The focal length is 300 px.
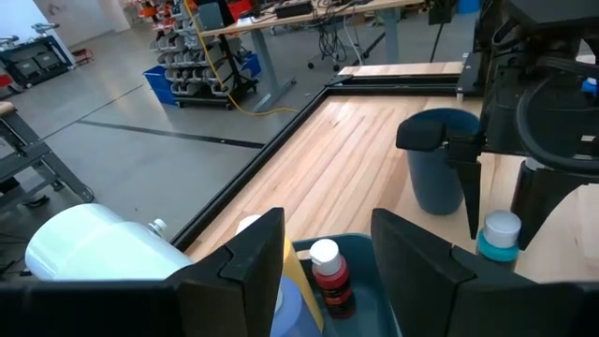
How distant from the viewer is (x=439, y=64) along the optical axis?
781mm

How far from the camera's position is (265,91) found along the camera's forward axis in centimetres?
346.5

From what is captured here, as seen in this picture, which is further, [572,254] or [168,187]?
[168,187]

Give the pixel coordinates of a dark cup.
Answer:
(440,168)

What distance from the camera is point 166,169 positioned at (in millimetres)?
2617

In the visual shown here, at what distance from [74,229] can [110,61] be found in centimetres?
671.8

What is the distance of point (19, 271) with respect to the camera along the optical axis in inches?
76.62

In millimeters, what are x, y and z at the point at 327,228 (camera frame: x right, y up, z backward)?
(37, -85, -446)

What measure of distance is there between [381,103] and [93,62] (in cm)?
707.6

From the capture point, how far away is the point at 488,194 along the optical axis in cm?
42.2

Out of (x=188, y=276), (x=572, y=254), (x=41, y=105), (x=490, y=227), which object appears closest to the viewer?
(x=188, y=276)

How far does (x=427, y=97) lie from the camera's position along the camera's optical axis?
0.678 metres

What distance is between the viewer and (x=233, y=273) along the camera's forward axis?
62 mm

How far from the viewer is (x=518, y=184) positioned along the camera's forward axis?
26.9 centimetres

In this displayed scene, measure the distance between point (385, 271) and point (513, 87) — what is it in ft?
0.718

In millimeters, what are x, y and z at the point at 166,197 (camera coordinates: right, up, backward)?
(-1029, -196, -2288)

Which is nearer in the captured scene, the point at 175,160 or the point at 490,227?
the point at 490,227

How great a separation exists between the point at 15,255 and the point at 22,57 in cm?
506.7
